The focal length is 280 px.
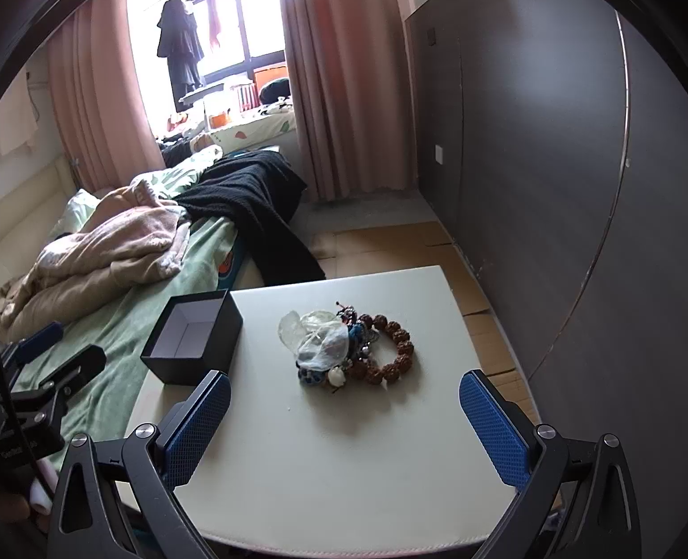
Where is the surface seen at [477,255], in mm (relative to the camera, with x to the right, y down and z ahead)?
(507, -95, 962)

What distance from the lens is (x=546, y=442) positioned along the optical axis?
0.05 metres

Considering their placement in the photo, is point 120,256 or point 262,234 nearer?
point 120,256

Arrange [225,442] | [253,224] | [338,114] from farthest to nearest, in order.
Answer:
[338,114], [253,224], [225,442]

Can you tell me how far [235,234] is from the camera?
2.413ft

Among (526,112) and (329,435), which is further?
(526,112)

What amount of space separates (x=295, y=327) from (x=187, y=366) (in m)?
0.13

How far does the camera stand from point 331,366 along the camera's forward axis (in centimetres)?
25.5

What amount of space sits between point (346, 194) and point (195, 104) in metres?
1.65

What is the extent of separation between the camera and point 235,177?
0.96 metres

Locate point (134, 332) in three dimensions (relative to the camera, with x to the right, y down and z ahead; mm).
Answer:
(-367, 86, 371)

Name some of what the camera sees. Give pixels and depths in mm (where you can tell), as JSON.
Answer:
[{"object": "floor", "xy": [428, 251], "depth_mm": 1175}, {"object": "dark wardrobe wall", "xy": [563, 165], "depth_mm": 408}, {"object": "brown bead bracelet", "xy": [394, 355]}]

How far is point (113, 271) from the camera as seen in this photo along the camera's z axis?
0.43m

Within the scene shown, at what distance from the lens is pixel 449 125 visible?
0.97 meters

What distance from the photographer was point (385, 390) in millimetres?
259

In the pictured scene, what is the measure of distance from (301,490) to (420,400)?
0.466ft

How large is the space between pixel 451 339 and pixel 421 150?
144.6 cm

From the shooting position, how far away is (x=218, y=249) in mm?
626
